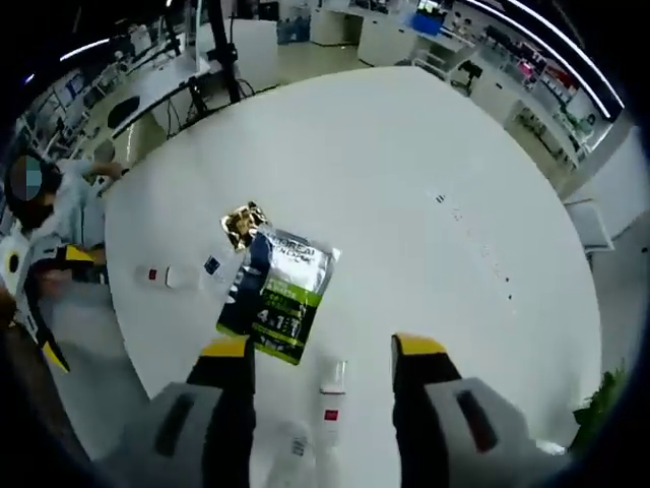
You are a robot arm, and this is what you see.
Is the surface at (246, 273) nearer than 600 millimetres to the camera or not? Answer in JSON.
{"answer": true}
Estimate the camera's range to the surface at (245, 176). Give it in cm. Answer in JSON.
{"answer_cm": 33.1}
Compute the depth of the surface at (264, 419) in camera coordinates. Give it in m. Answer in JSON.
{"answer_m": 0.197}
